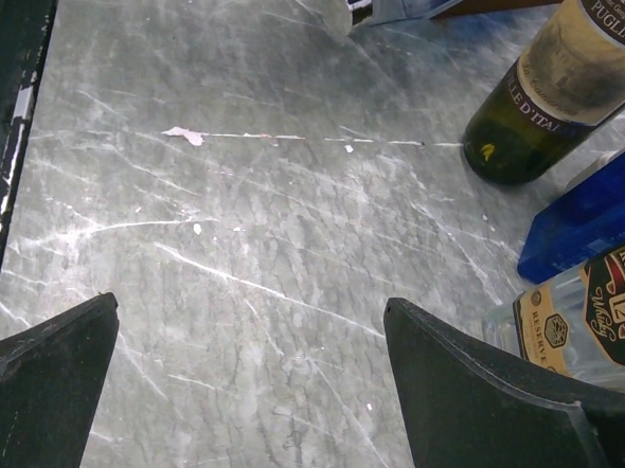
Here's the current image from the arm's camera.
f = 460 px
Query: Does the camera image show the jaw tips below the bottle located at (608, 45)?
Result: yes
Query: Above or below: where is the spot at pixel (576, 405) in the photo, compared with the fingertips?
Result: below
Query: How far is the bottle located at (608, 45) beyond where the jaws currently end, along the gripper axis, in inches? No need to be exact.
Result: 7 in
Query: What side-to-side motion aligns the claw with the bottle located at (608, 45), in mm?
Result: right by 193 mm
